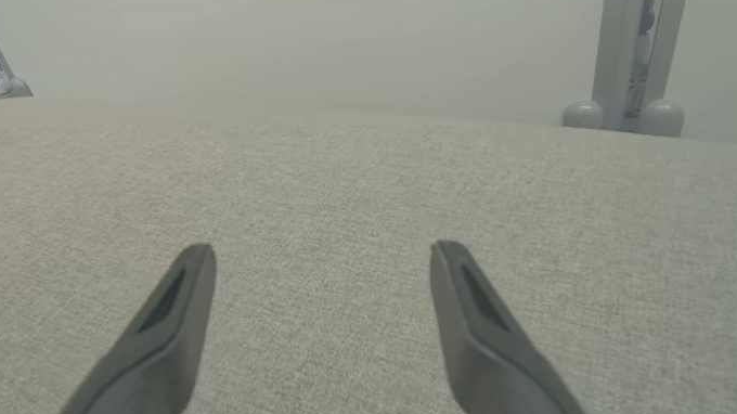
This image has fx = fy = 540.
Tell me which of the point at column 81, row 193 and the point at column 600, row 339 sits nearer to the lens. Of the point at column 600, row 339 and the point at column 81, row 193, the one nearer the lens is the point at column 600, row 339.
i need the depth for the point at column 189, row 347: The distance from the camera to the point at column 189, row 347 comes out to 8.2 cm.
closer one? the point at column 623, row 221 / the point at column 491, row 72 Comparing the point at column 623, row 221 with the point at column 491, row 72, the nearer to the camera is the point at column 623, row 221.
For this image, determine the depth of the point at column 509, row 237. From the look of it, the point at column 509, row 237 is 23.2 cm from the camera.
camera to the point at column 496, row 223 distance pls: The point at column 496, row 223 lies at roughly 24.1 cm from the camera.
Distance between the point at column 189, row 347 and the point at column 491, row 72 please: The segment joining the point at column 189, row 347 and the point at column 491, row 72 has a length of 56.9 cm.
